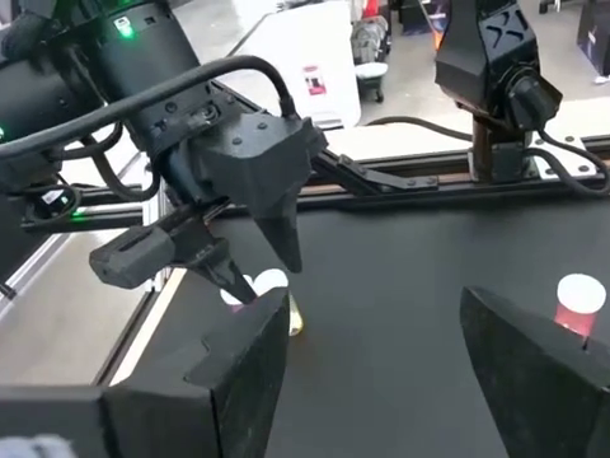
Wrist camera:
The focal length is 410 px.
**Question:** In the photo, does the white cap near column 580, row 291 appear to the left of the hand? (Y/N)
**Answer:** N

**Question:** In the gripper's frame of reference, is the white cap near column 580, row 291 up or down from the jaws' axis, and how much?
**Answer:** down: 2.8 inches

